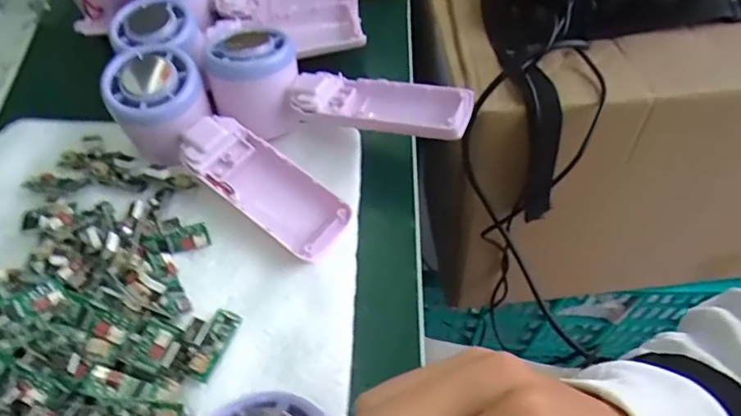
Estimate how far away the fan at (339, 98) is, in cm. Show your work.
Edge pixels: (204, 55), (461, 137)
True size: about 16.5 cm
Size in the image = sqrt((461 - 204)^2 + (137 - 55)^2) = 270 px
Focal length: about 560 px
Depth = focal length * true size / size in the image = 560 * 16.5 / 270 = 34.2 cm
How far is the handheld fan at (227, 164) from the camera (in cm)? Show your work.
Edge pixels: (113, 58), (322, 253)
True size: about 17.3 cm
Size in the image = sqrt((322 - 113)^2 + (253 - 58)^2) = 286 px
Depth = focal length * true size / size in the image = 560 * 17.3 / 286 = 33.9 cm
